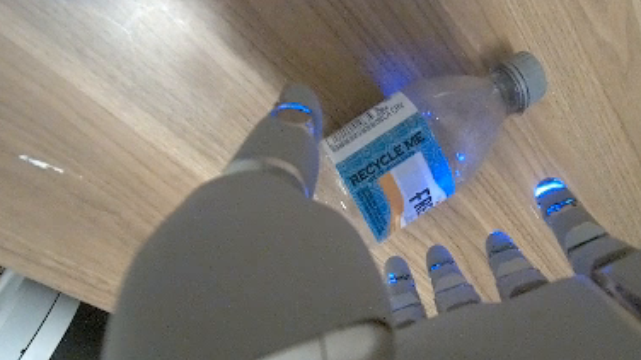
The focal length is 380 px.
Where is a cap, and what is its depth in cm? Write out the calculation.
Pixel: (520, 69)
Edges: (511, 58), (537, 102)
Span in the image = √((537 - 511)² + (102 - 58)²) = 51 px
Real span ≈ 2.8 cm
Distance = focal length · real span / span in the image = 380 · 2.8 / 51 = 20.9 cm
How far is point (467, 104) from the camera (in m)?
0.208
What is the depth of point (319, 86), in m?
0.224
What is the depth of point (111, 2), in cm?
17.7
